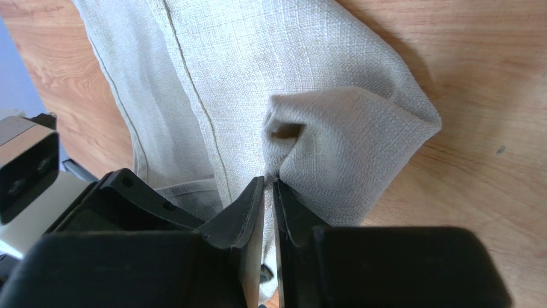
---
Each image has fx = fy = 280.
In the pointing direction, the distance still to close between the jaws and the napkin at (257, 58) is 4.1cm.
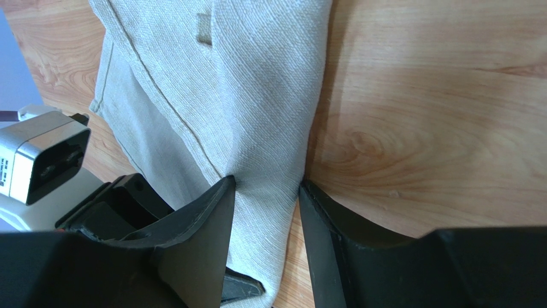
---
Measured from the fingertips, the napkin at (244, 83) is 5.5cm away.
